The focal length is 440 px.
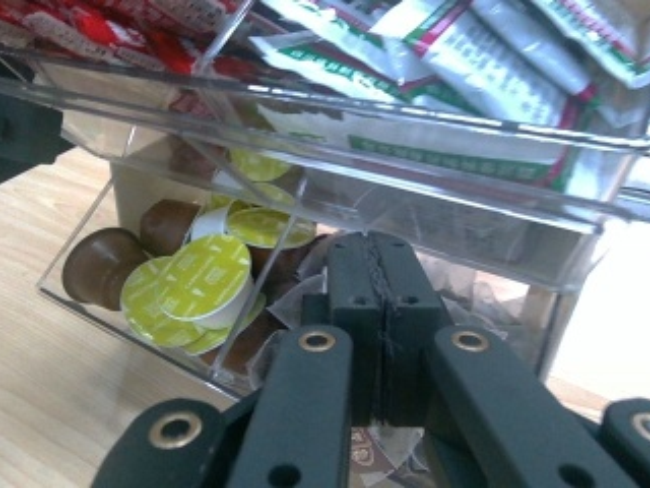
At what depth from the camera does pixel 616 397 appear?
10.45 inches

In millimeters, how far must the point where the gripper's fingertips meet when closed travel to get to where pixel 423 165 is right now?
39

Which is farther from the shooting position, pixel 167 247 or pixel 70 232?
pixel 70 232

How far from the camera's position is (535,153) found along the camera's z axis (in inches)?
4.44

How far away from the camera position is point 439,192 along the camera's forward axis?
13.0 cm

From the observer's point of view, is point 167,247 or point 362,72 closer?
point 362,72

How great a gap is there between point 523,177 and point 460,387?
7.9 centimetres

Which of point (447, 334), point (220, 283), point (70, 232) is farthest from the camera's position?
point (70, 232)

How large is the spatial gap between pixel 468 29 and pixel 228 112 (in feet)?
0.274

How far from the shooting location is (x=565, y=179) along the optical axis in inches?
4.64

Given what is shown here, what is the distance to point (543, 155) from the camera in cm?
11.2

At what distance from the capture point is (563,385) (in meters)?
0.274

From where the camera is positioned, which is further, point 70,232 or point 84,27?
point 70,232

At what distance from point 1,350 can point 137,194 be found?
0.159 meters

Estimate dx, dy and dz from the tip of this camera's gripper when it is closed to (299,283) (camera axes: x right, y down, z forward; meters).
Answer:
(-0.024, 0.015, 0.130)

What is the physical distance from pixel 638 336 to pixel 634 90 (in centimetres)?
23.6

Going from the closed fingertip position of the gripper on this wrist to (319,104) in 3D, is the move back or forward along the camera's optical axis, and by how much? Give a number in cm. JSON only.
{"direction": "forward", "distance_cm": 1.8}

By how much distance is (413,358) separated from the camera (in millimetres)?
80

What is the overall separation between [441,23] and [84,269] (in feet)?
0.754

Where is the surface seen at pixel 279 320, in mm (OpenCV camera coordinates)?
(-25, 41, 240)

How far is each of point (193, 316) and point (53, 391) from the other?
0.149m

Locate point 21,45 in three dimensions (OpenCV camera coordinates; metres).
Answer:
(-0.121, -0.079, 0.175)

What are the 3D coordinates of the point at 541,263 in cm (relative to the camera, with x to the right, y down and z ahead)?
(7.8, 0.7, 15.8)

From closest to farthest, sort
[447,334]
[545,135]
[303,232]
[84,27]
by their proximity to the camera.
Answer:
[447,334], [545,135], [84,27], [303,232]

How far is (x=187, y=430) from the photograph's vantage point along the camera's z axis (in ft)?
0.172

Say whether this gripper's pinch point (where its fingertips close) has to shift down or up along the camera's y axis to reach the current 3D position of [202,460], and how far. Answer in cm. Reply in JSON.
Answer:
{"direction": "down", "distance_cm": 1.7}

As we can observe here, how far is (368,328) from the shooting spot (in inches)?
3.10
